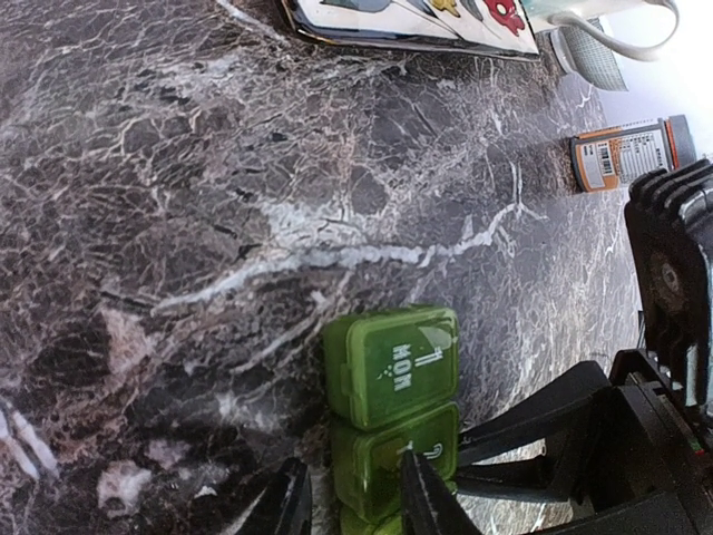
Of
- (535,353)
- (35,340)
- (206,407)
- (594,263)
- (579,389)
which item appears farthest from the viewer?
(594,263)

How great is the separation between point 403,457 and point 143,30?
0.130 m

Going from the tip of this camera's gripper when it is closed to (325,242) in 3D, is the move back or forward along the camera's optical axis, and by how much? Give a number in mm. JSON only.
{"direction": "forward", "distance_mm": 20}

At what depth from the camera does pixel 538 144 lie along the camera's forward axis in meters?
0.227

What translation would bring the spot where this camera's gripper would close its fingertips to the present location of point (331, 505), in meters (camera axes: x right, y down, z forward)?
(-0.008, 0.023, 0.015)

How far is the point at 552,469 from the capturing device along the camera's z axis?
0.124m

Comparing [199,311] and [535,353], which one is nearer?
[199,311]

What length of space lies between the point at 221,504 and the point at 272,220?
7.9 centimetres

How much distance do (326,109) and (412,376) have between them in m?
0.084

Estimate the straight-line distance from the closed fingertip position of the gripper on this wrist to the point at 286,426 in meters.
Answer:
0.023

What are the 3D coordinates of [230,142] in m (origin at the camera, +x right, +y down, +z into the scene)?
(-0.031, -0.033, 0.094)

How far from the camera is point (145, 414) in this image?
0.077m

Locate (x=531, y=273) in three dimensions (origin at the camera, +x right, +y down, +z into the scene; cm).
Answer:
(10.7, 0.3, 20.4)

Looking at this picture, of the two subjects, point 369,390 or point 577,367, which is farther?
point 577,367

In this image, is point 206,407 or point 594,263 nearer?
point 206,407

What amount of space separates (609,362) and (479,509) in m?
0.286

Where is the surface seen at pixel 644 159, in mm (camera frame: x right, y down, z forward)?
(230, -84, 226)

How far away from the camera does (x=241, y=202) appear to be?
9.6cm

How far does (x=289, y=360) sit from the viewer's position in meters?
0.102

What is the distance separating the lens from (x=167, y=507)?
7.6 cm

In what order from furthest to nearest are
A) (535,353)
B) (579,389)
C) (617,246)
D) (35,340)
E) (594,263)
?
(617,246) → (594,263) → (535,353) → (579,389) → (35,340)

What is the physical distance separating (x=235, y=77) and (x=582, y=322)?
29.7 centimetres

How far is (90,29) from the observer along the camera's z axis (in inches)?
2.68

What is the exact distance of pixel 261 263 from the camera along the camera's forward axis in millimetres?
99

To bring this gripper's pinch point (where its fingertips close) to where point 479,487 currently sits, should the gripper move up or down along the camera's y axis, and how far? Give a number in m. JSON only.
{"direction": "down", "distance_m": 0.032}

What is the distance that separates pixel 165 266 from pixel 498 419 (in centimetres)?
11.7

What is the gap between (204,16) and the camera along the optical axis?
88 mm
